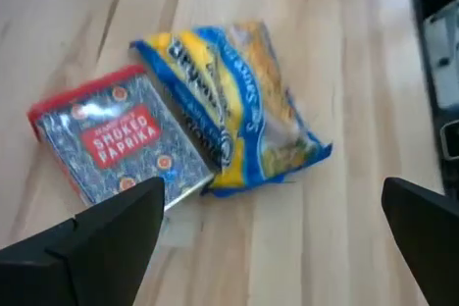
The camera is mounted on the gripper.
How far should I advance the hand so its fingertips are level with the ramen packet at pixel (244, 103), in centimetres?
12.3 centimetres.

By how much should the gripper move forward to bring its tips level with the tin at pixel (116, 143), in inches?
2.3 inches.

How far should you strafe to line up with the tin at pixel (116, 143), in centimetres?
Left 7.9 centimetres.

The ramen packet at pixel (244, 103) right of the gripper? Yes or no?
No.

